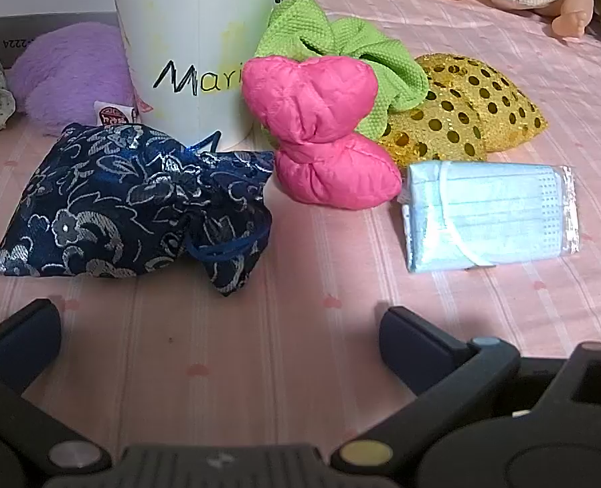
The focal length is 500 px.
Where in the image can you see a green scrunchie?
(334, 46)

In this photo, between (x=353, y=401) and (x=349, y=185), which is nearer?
(x=353, y=401)

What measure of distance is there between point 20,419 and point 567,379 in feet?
0.289

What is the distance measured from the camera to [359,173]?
17.2 centimetres

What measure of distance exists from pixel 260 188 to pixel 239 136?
2.42 inches

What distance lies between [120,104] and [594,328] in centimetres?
21.0

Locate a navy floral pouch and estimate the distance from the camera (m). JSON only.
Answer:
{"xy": [134, 213], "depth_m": 0.144}

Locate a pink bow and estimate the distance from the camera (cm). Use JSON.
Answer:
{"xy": [322, 133], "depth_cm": 15.8}

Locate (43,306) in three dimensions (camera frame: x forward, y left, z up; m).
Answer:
(0.119, 0.067, -0.018)

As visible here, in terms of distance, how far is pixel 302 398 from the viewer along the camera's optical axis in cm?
14.0

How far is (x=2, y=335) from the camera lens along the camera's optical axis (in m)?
0.096

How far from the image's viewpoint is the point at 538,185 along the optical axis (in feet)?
0.612

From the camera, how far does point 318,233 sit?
185 mm

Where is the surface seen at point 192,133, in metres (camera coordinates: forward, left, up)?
(0.203, 0.045, 0.047)

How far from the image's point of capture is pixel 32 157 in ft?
0.638

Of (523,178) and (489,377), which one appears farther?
(523,178)

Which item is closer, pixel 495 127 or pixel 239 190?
pixel 239 190

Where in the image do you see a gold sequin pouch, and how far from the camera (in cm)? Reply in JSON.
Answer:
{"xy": [462, 113], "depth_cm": 20.1}

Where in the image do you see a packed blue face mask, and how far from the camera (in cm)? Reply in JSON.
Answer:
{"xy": [488, 213], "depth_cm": 17.9}

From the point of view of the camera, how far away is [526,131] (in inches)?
9.27

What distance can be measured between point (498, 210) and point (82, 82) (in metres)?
0.181

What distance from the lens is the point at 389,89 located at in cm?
18.5
